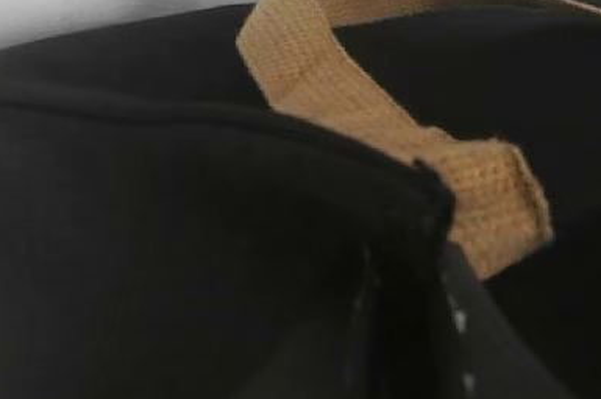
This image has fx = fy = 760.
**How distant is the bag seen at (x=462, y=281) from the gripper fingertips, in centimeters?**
3.2

